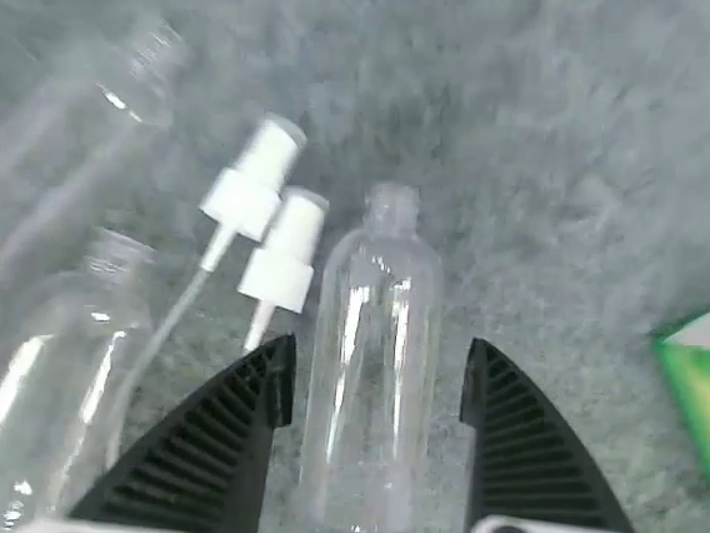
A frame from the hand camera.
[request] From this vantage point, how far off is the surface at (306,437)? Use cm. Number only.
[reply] 21.3
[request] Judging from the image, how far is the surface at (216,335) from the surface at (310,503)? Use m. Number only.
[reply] 0.072
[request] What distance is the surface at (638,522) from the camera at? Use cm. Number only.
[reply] 23.0
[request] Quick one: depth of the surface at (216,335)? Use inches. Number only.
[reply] 8.2
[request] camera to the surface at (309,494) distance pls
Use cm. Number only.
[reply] 21.2
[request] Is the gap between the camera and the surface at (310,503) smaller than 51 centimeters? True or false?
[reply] true
